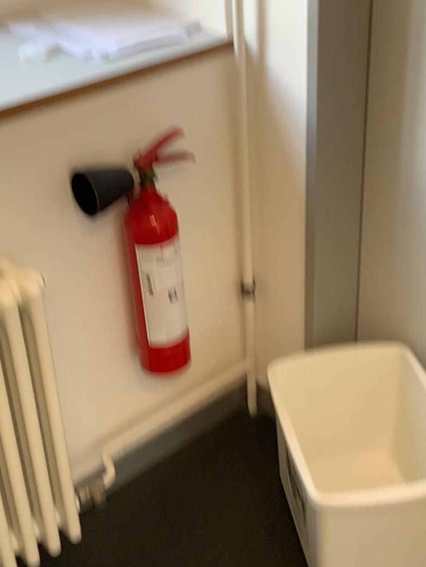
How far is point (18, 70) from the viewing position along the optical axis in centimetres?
157

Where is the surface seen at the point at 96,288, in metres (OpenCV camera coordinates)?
(-0.23, 0.01, 1.79)

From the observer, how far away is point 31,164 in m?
1.57

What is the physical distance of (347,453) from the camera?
2.04 m

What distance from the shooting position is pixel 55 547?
183 centimetres

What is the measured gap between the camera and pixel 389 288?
1.91 metres

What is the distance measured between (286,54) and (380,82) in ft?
0.66

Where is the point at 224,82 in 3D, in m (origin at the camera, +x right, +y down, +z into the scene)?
(0.02, -0.41, 1.78)

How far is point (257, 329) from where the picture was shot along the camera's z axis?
2.14 metres

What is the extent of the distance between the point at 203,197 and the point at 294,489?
64 cm

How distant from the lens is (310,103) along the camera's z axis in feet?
5.39

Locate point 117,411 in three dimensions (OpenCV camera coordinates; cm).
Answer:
(-21, 28, 200)

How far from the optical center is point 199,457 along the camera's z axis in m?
2.11

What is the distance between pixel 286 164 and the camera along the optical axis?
1799mm
